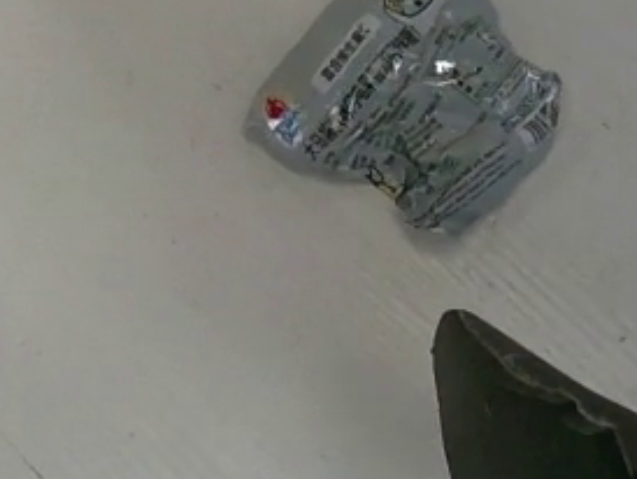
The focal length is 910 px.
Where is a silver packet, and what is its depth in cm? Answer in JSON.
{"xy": [403, 94], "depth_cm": 29.4}
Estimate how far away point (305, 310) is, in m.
0.304
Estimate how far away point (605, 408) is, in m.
0.103
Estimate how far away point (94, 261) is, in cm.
32.3
